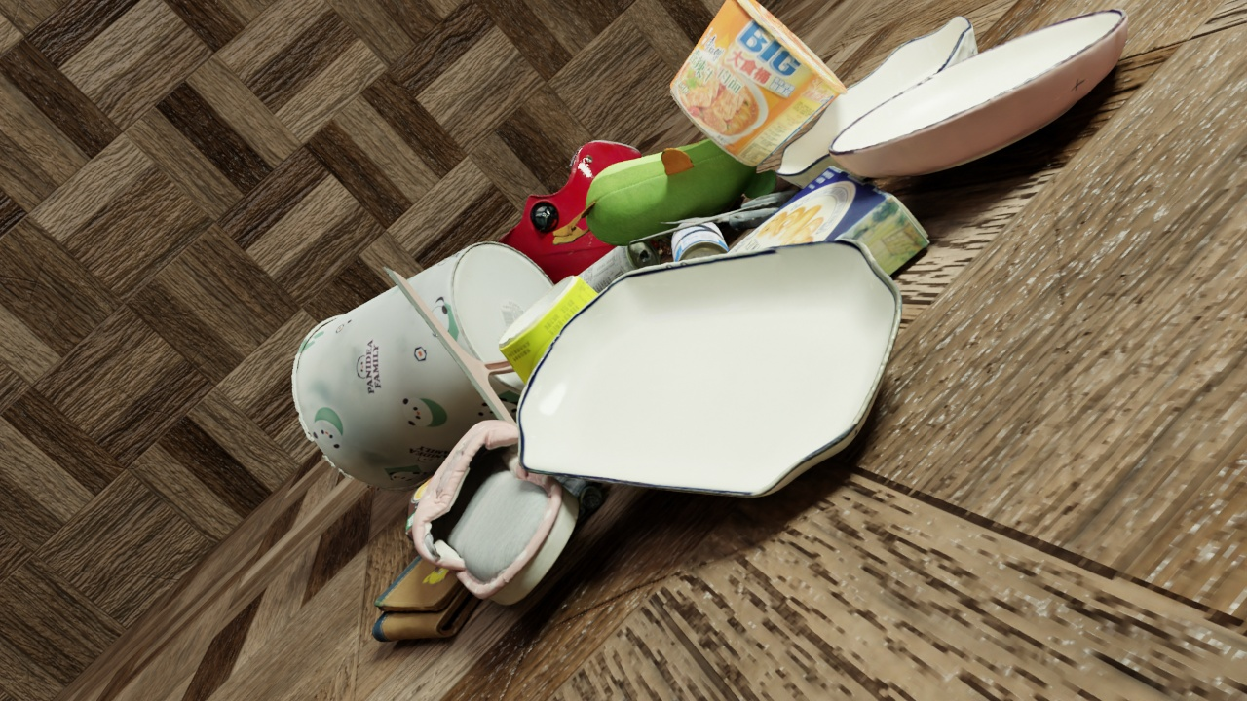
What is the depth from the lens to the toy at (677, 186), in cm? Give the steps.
Edge pixels: (554, 241), (771, 172)
Actual span parallel to the image plane: about 24.5 cm
Span in the image = sqrt((771 - 554)^2 + (241 - 172)^2) = 228 px
Focal length: about 890 px
Depth = focal length * actual span / span in the image = 890 * 24.5 / 228 = 95.6 cm
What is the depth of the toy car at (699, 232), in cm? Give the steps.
Edge pixels: (658, 233), (739, 216)
Actual span parallel to the image plane: about 9.8 cm
Span in the image = sqrt((739 - 658)^2 + (233 - 216)^2) = 83 px
Depth = focal length * actual span / span in the image = 890 * 9.8 / 83 = 105.1 cm
